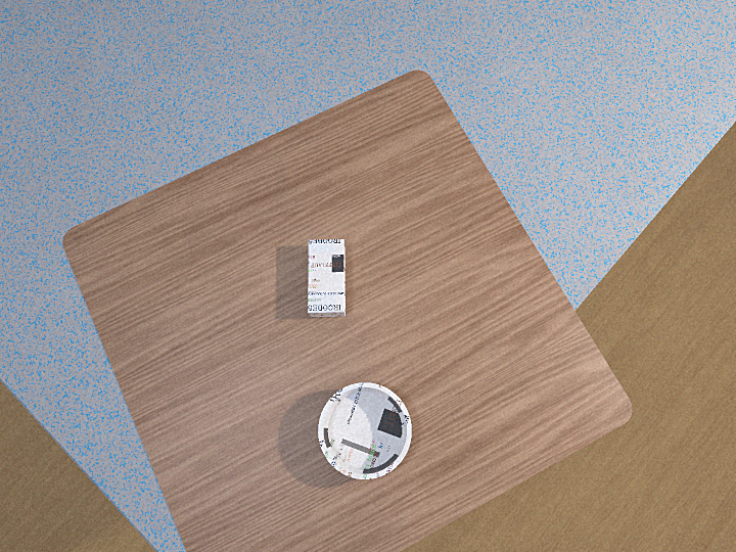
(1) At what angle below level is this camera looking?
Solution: 76°.
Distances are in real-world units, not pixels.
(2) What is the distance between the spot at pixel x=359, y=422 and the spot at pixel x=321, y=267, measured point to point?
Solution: 11.9 centimetres.
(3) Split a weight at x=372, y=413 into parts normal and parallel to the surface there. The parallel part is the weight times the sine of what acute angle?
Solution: 0°.
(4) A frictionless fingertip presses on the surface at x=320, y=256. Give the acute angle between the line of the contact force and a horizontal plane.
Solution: 90°.
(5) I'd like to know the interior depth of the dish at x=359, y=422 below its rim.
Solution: 1.9 centimetres.
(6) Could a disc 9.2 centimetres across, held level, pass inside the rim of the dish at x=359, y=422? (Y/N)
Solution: N.
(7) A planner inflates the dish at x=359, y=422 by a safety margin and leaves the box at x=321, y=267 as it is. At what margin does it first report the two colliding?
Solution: 5.3 centimetres.
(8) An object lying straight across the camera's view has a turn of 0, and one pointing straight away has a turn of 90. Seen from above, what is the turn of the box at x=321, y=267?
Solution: 89°.
